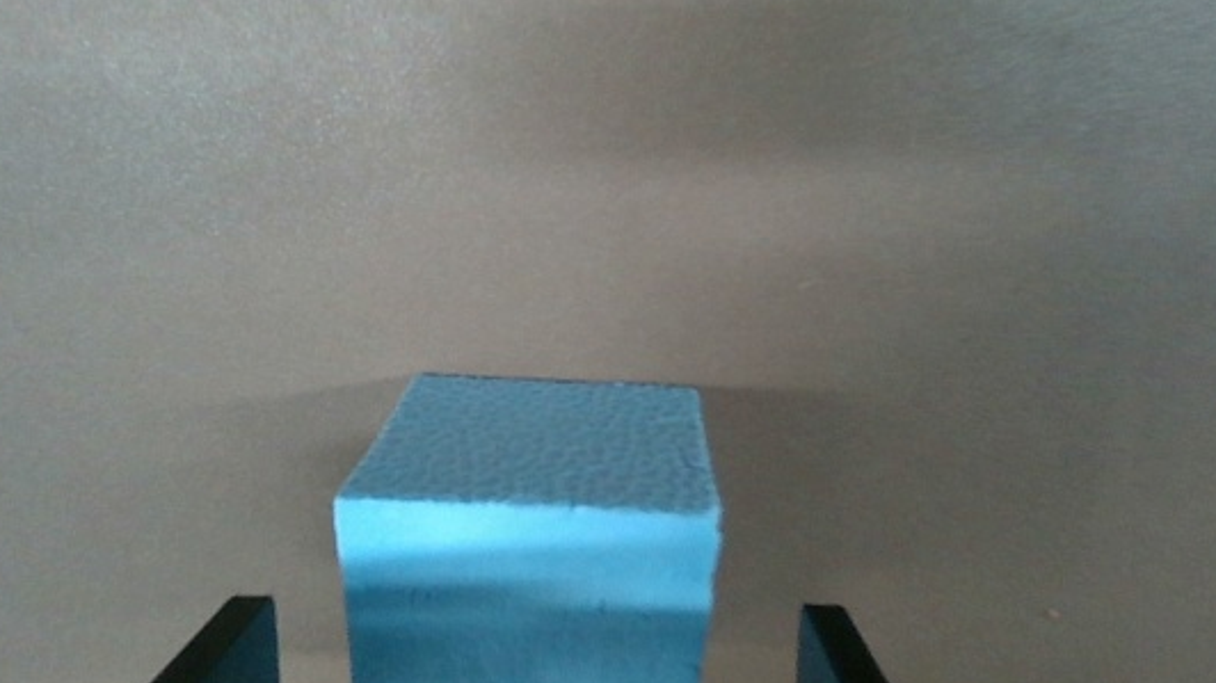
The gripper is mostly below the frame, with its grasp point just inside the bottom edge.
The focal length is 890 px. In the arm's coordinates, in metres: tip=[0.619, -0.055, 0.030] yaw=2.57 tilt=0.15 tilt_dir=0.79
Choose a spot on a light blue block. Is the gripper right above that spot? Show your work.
Light blue block: at (529, 633)
Spot straight below the gripper: (538, 655)
Offset right in the picture ≈ 0.001 m
Offset up in the picture ≈ 0.024 m
Picture right, in the arm's axes = (cos(yaw), sin(yaw)) = (cos(2.57), sin(2.57)) = (-0.841, 0.541)
Picture up, in the arm's axes = (-sin(yaw), cos(yaw)) = (-0.541, -0.841)
Move = offset right · picture right + offset up · picture up = 0.001 · (-0.841, 0.541) + 0.024 · (-0.541, -0.841) = (-0.014, -0.020) m
New position = tip + move = (0.619, -0.055) + (-0.014, -0.020) = (0.605, -0.075) m
Length of the move = √((-0.014)² + (-0.020)²) = 0.024 m
Lined up (within 0.02 m)? 0.024 ≥ 0.02, so no
